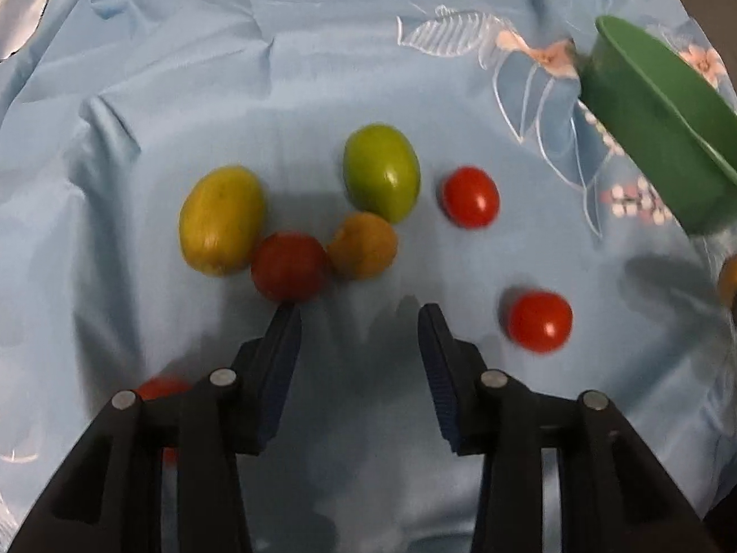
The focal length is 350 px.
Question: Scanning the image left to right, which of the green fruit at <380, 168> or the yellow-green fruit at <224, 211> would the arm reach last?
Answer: The green fruit

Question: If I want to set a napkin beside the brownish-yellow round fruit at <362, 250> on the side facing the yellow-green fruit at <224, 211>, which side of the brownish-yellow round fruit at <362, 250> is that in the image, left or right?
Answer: Left

